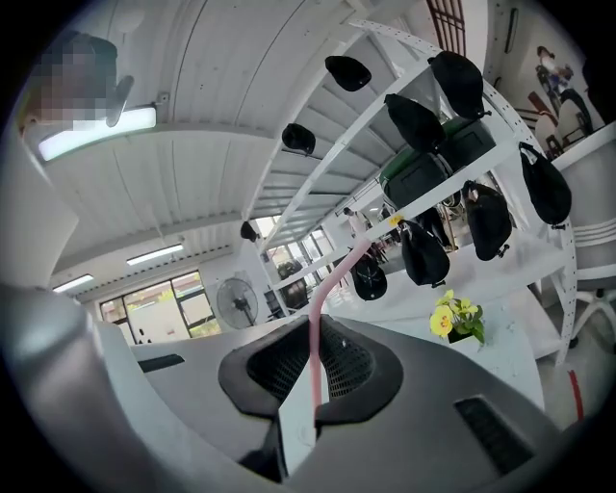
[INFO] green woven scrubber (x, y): No green woven scrubber in this image
[INFO] straw pixel: <315, 337>
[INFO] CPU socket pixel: Not in this picture
[INFO] distance from camera to the point at <394, 258>: 10.5 ft
